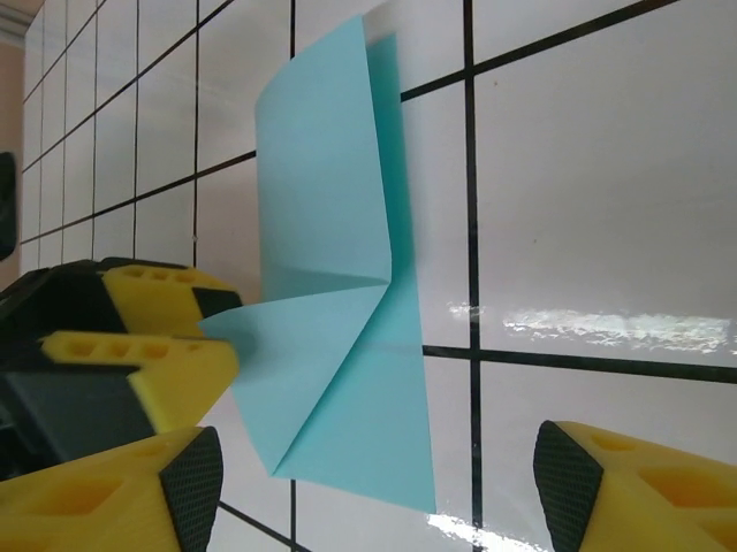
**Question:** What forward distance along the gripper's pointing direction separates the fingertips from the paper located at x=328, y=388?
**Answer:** Approx. 9.5 centimeters.

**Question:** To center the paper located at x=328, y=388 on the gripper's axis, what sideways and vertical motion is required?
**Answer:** Left: 2.0 centimeters / down: 6.3 centimeters.

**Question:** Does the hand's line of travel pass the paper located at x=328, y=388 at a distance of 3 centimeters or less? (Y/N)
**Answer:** N.

